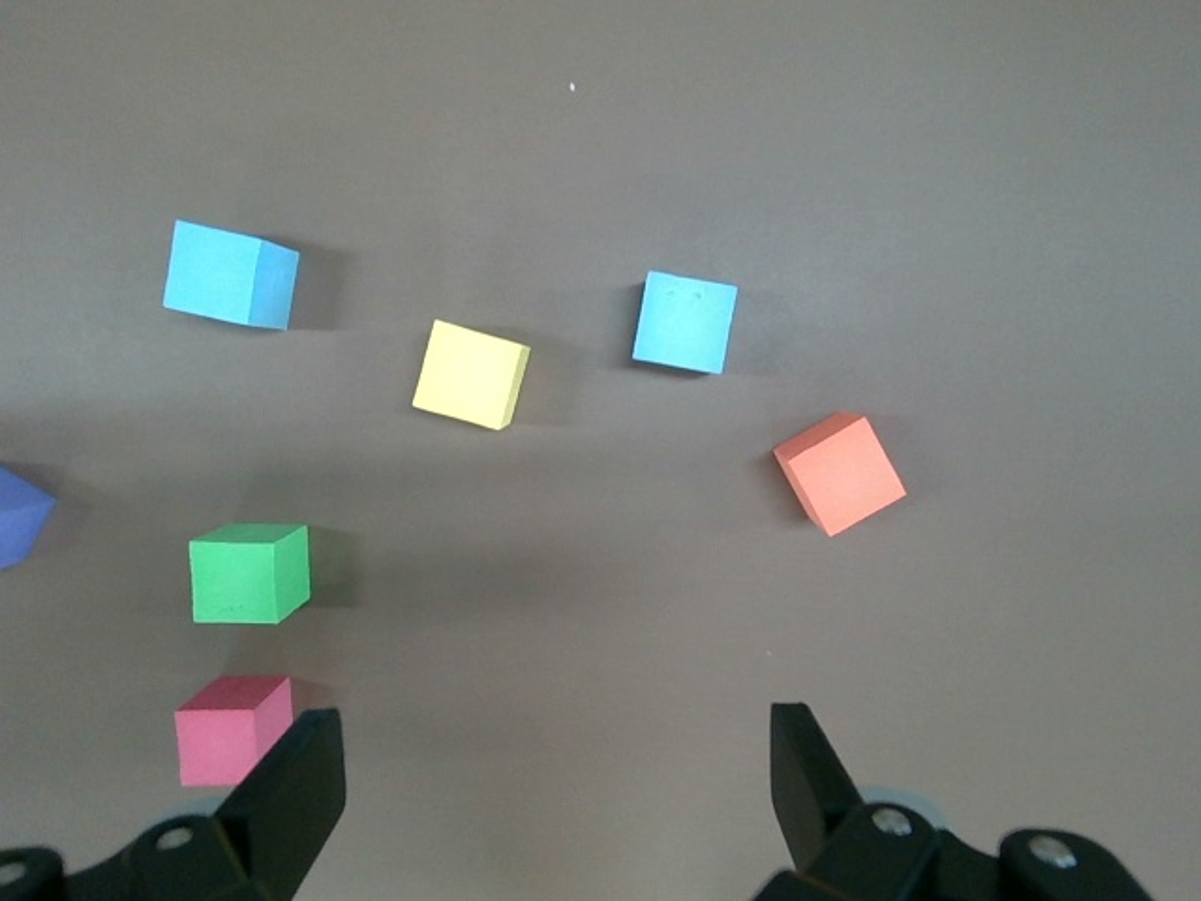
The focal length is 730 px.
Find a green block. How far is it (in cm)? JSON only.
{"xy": [248, 564], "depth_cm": 50.8}
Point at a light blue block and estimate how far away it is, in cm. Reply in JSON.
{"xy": [228, 276], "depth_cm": 48.3}
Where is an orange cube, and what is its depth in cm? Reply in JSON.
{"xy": [836, 464], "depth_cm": 49.5}
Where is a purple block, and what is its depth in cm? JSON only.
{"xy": [27, 505], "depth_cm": 54.1}
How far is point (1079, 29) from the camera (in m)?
0.51
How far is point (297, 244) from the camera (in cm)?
54.0
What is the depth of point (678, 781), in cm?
58.8
